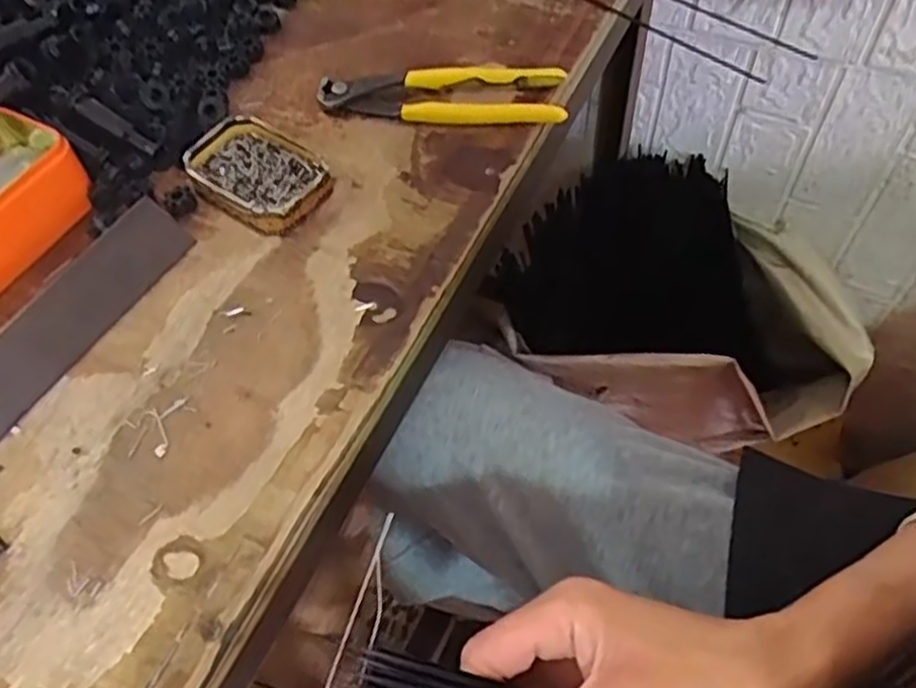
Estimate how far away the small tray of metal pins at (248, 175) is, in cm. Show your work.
Edge pixels: (198, 139), (312, 210)
Real size across the line of sight: about 8.6 cm
Apparent size = sqrt((312 - 198)^2 + (210 - 139)^2) = 134 px
Focal length: about 760 px
Distance = focal length * real size / apparent size = 760 * 8.6 / 134 = 48.8 cm
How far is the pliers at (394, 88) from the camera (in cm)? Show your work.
Edge pixels: (323, 108), (565, 108)
Real size across the line of sight: about 16.4 cm
Apparent size = 565 - 323 = 242 px
Distance = focal length * real size / apparent size = 760 * 16.4 / 242 = 51.5 cm
